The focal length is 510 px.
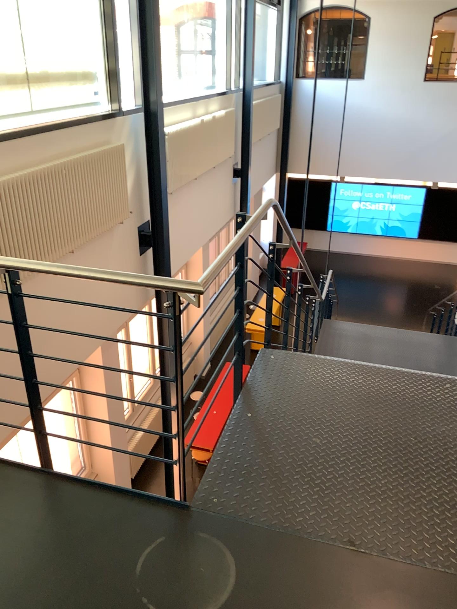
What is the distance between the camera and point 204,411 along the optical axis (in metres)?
2.31

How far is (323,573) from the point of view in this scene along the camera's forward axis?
69.6 inches

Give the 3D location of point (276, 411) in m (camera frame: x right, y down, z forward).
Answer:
(0.25, 0.58, 2.59)

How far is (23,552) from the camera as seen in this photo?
1835 millimetres

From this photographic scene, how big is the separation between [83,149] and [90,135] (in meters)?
0.23

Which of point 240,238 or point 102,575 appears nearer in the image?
point 102,575

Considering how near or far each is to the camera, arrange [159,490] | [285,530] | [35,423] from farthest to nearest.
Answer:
1. [35,423]
2. [159,490]
3. [285,530]

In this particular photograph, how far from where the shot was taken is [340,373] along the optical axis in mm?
2932

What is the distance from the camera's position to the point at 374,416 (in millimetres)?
2557

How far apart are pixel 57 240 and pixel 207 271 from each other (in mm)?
2561

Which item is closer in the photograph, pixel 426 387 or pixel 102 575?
pixel 102 575

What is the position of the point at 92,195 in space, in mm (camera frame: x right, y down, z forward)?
(-1193, -911, 4484)

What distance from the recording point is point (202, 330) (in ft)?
6.95

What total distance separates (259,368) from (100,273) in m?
1.50

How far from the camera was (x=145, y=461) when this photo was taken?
210 cm

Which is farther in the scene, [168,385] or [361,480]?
[361,480]

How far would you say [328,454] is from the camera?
7.54 ft

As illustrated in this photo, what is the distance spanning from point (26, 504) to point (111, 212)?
3.25m

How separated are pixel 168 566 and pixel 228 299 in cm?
122

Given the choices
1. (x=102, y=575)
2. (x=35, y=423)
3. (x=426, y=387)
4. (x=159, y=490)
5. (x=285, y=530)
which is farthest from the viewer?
(x=426, y=387)

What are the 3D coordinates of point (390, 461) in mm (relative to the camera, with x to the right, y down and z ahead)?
(728, 732, 2262)

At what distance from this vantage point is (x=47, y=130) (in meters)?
3.98

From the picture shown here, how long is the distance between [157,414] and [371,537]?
96 cm
